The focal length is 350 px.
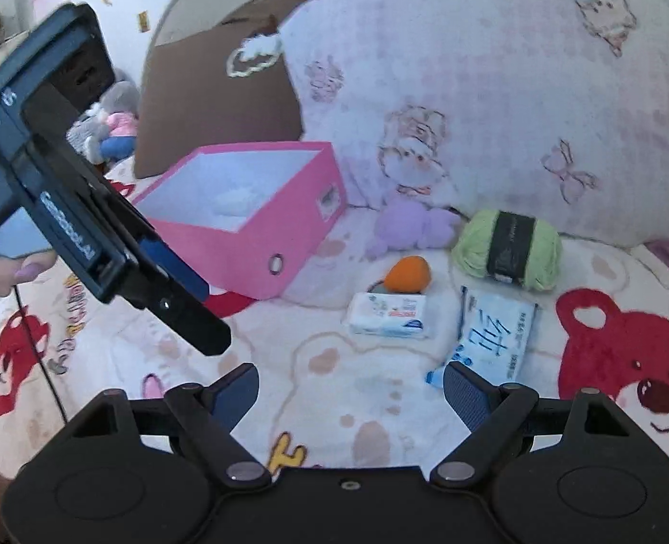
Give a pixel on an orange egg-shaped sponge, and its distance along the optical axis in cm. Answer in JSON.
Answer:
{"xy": [409, 275], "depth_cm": 37.6}

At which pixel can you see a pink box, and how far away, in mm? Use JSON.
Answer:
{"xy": [258, 225], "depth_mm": 371}

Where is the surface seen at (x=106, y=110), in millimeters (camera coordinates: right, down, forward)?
(-937, -670, 1132)

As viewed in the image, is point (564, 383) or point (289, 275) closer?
point (564, 383)

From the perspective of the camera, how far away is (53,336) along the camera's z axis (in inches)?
17.84

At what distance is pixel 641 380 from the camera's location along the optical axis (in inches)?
9.00

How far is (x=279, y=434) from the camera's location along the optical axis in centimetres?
29.5

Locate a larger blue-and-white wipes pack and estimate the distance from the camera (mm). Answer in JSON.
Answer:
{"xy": [492, 335], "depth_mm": 305}

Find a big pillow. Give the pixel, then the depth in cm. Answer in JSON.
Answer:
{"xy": [521, 100], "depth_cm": 36.2}

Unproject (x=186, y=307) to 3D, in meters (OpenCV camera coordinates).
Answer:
(-0.066, 0.015, 0.149)

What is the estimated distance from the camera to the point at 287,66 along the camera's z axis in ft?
1.794

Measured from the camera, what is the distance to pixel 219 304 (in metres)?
0.445

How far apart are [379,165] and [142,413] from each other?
45.0cm

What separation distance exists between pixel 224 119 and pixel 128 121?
82.8cm

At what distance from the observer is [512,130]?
377mm

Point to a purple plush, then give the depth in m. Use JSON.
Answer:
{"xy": [413, 225], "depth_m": 0.424}

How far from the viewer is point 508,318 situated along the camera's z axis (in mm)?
317

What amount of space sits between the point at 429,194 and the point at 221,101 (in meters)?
0.496

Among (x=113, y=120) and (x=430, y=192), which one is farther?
(x=113, y=120)

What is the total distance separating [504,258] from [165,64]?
0.932 metres

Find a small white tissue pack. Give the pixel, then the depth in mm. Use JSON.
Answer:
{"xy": [389, 316], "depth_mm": 353}

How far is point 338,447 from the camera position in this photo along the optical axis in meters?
0.276

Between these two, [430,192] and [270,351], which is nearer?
[270,351]
